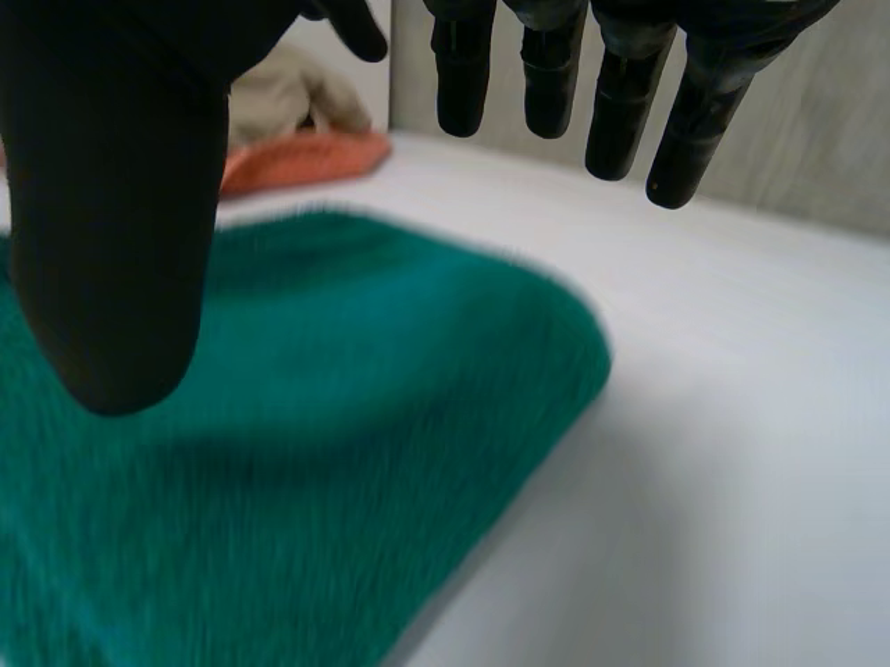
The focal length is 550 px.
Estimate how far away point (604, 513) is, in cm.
17.7
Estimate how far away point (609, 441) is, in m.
0.209
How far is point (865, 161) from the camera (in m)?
0.512
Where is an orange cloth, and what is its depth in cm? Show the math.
Pixel: (298, 160)
Endpoints: (300, 132), (308, 184)
Size in the image = √((308 - 300)² + (184 - 132)²) = 53 px
True size ≈ 4.8 cm
Depth = focal length × true size / size in the image = 550 × 4.8 / 53 = 49.8 cm
